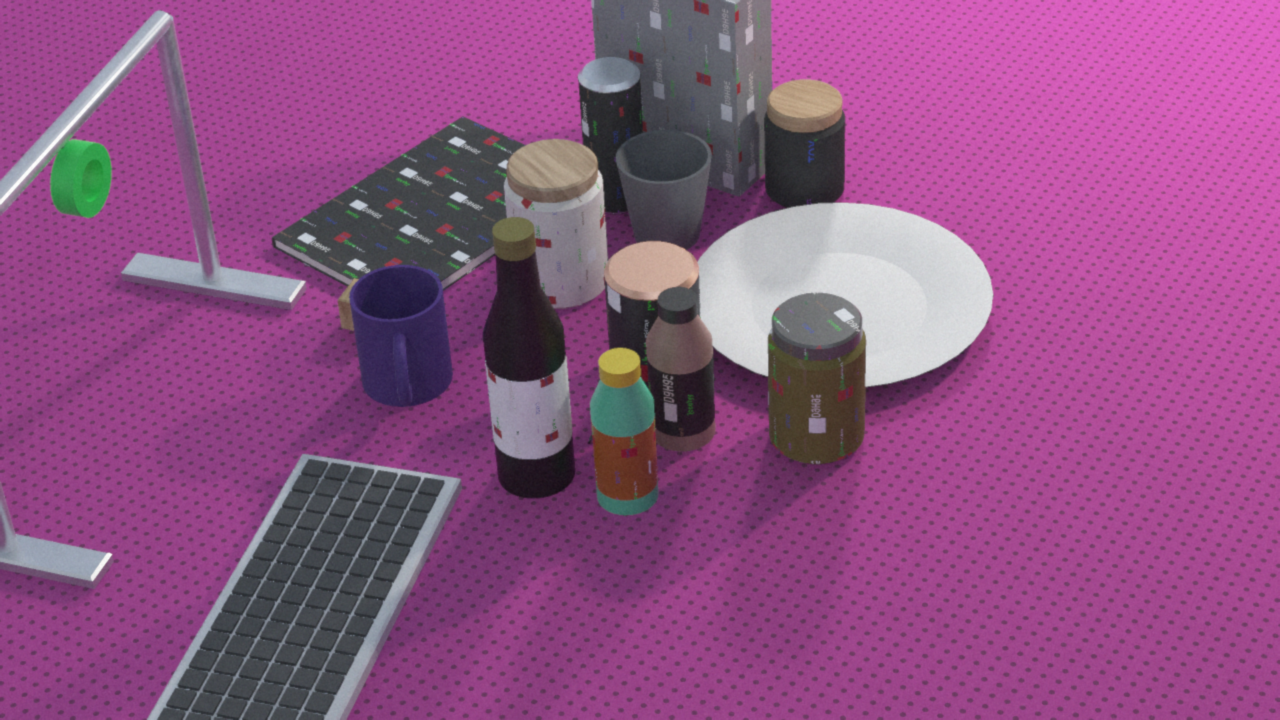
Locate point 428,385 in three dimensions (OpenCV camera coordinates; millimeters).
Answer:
(-168, 20, 1929)

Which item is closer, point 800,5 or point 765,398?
point 765,398

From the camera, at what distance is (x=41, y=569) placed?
1791mm

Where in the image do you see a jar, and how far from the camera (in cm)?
[561,216], 195.9 cm

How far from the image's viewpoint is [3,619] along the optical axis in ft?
5.79

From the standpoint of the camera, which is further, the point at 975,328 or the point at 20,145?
the point at 20,145

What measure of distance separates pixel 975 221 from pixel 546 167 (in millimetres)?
389

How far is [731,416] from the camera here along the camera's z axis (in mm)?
1907

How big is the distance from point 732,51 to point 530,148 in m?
0.20

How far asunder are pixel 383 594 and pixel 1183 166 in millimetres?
849

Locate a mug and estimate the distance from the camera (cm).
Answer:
(401,335), 188.5 cm

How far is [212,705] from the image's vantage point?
166.7 centimetres

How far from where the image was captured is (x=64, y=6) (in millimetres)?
2453

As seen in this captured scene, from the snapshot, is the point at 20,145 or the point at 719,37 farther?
the point at 20,145

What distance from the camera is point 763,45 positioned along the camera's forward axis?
208.2 centimetres

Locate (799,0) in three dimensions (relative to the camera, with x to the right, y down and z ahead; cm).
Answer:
(15.8, -35.6, 239.8)

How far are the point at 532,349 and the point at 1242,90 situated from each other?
83.2cm

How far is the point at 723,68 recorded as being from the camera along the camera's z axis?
6.772 feet

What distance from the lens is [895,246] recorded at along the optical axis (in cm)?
205.7
